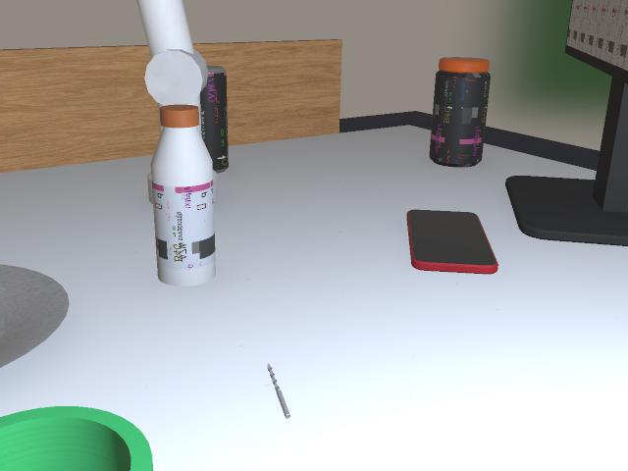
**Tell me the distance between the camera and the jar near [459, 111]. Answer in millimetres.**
907

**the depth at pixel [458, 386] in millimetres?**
416

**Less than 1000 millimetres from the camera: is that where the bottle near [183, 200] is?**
yep

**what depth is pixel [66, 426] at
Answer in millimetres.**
297

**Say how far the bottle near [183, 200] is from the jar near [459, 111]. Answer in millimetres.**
507

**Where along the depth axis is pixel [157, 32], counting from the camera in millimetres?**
681

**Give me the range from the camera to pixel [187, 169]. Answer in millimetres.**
513

